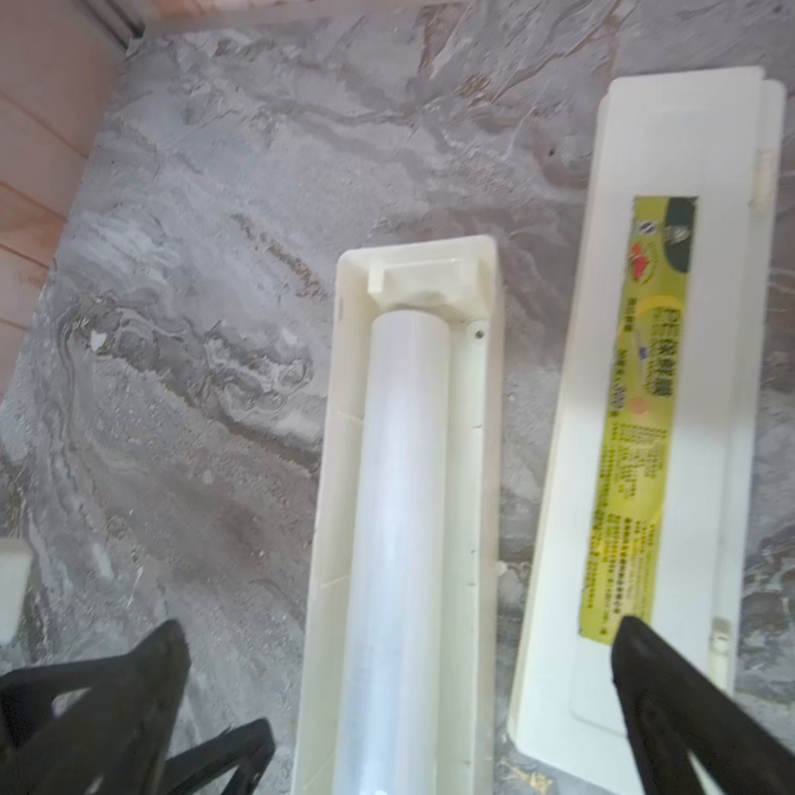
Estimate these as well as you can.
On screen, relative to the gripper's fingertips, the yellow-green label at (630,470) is higher.
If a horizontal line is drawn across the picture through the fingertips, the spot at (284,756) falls below it.
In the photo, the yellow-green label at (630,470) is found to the right of the gripper.
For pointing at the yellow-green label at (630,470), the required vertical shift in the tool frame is down.
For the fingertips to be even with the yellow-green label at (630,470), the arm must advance 5.5in.
